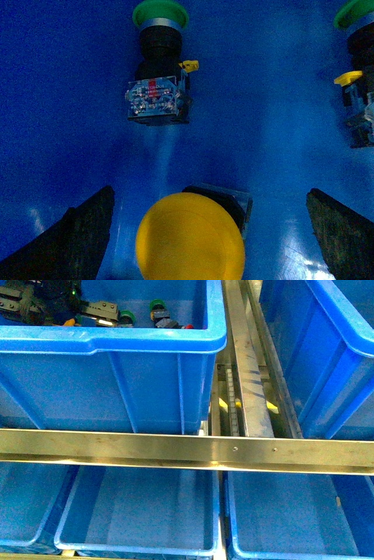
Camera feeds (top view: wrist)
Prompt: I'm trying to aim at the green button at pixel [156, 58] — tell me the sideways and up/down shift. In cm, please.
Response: 2.8 centimetres to the left, then 4.1 centimetres up

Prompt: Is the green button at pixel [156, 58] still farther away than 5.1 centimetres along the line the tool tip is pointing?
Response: yes

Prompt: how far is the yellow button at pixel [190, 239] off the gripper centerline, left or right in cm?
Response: 0.8 centimetres to the left

